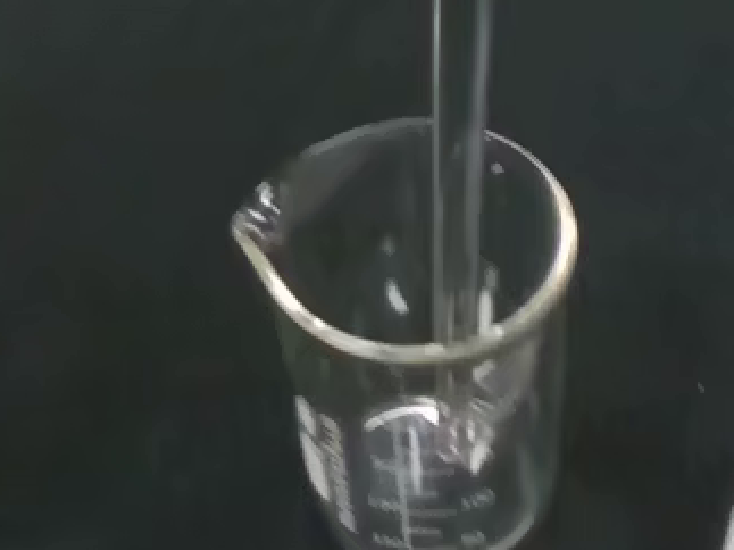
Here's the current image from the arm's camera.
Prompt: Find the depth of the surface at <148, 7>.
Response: Estimated at 19.9 in.

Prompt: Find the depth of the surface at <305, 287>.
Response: Estimated at 12.4 in.

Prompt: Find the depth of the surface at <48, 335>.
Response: Estimated at 16.1 in.

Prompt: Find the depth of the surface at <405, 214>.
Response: Estimated at 12.8 in.

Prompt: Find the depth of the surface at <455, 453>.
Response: Estimated at 11.9 in.

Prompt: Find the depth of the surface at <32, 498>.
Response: Estimated at 14.6 in.

